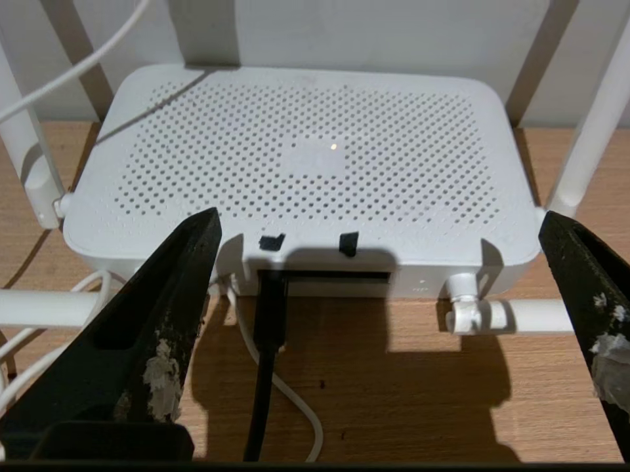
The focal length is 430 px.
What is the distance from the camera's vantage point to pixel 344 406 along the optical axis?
16.6cm

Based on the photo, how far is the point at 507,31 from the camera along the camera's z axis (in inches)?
9.82

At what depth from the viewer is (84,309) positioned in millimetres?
163

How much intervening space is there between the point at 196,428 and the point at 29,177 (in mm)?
123

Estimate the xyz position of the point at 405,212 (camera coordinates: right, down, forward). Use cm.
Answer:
(3.6, -1.0, 17.0)

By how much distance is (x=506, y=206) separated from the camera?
0.564 ft

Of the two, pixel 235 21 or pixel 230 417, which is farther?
pixel 235 21

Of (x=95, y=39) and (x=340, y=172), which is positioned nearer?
(x=340, y=172)

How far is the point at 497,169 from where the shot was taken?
0.593ft

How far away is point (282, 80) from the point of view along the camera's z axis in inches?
8.86

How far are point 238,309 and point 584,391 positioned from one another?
0.488ft

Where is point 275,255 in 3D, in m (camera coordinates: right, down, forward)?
(-0.015, 0.007, 0.163)

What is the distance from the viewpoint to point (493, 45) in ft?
0.841

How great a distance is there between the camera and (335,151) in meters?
0.187

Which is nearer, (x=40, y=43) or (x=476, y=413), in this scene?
(x=476, y=413)

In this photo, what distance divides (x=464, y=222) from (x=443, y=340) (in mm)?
52

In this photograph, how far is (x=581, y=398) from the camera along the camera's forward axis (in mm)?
165

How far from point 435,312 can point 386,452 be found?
0.200 ft

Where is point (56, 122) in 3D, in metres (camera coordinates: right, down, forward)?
(-0.148, -0.066, 0.257)

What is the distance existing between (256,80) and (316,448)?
0.579 feet
